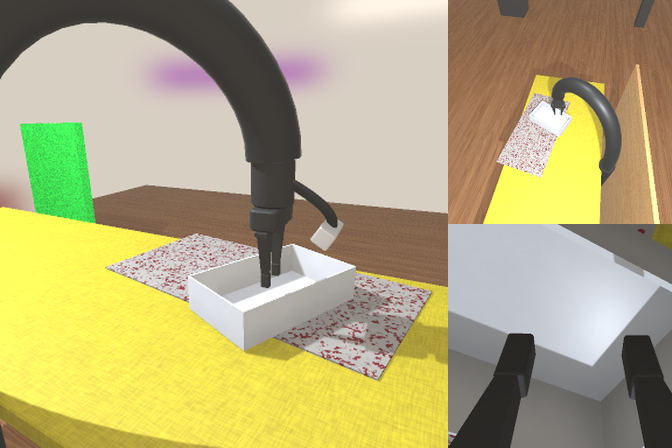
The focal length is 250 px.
(1) depth from camera for the bin at 469,273
Tell me briefly.
Solution: Approximately 149 mm.
(2) How distant is the spot at pixel 574,306 from the spot at pixel 609,409? Tell me briefly.
Solution: It comes to 96 mm.
(3) Depth to the spot at pixel 564,432, please. Tell me briefly.
Solution: Looks like 194 mm.
(4) How far from the camera would you say the spot at pixel 574,306 is? Tell me briefly.
Solution: Estimated at 161 mm.
(5) Farther one, the spot at pixel 499,329 or the spot at pixel 638,249? Tell me briefly.
Solution: The more distant is the spot at pixel 499,329.
